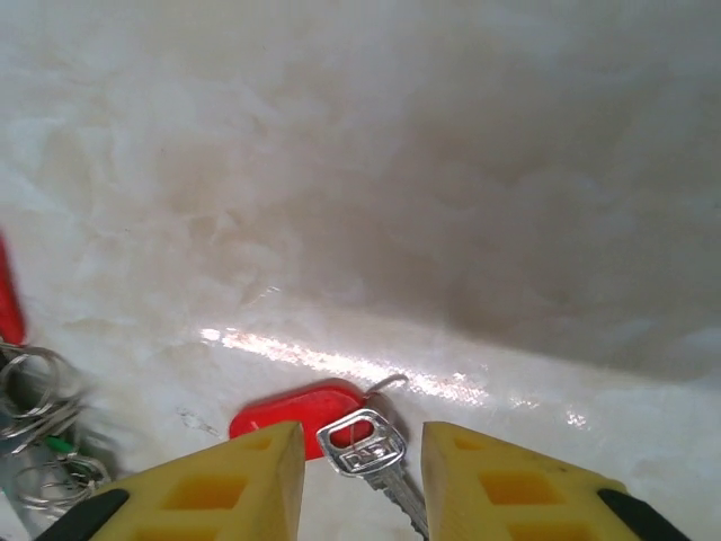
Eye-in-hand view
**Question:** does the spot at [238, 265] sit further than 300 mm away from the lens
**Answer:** no

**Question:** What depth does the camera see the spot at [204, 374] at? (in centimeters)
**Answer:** about 14.3 cm

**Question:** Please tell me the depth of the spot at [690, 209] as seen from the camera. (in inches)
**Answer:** about 3.7 in

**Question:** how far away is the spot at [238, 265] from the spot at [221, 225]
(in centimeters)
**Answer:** about 1.2 cm

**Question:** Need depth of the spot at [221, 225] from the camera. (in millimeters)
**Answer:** about 126 mm

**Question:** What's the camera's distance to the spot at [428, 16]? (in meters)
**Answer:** about 0.098 m

